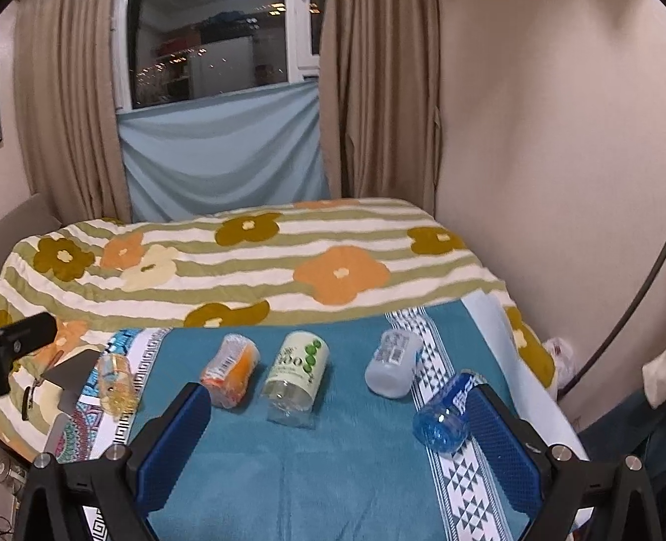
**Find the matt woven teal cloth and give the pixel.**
column 314, row 497

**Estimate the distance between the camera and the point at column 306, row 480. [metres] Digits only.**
0.274

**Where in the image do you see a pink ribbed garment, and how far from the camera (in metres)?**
Can't see any pink ribbed garment.

